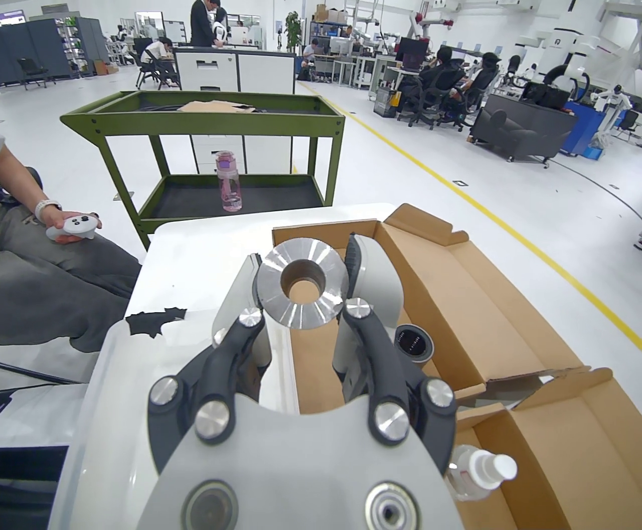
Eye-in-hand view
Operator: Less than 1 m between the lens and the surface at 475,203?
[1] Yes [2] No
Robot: 2
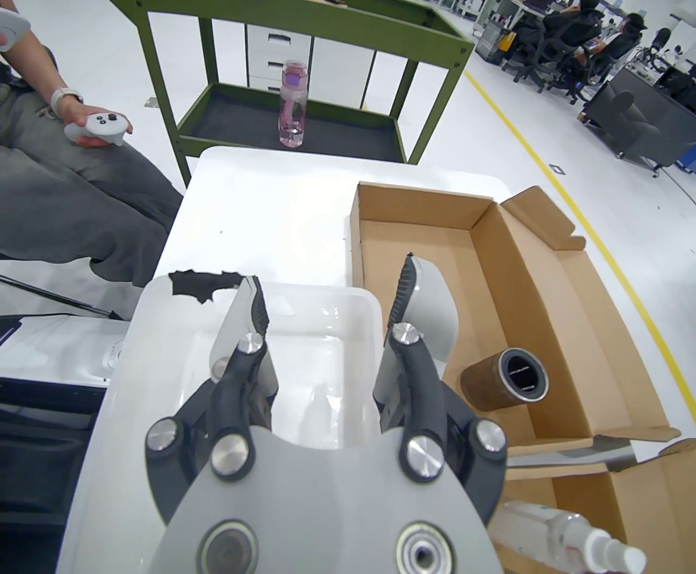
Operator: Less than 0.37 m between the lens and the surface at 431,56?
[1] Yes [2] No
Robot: 2
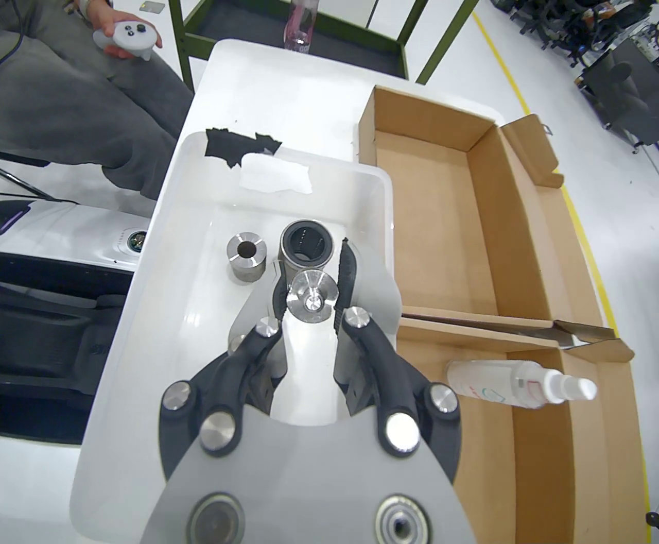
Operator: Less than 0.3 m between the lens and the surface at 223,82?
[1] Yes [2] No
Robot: 2
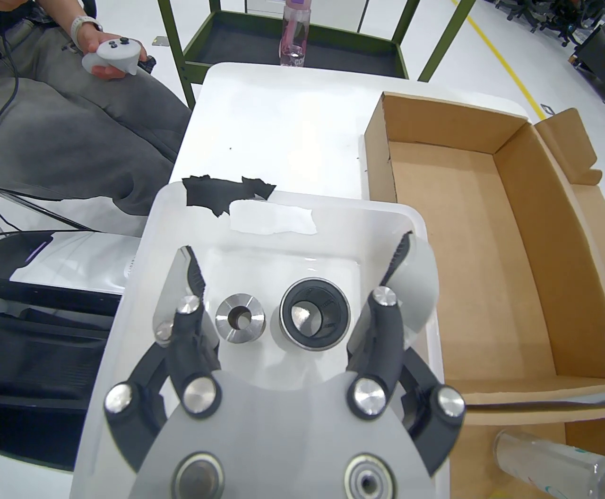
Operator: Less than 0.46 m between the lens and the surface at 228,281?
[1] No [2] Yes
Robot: 2
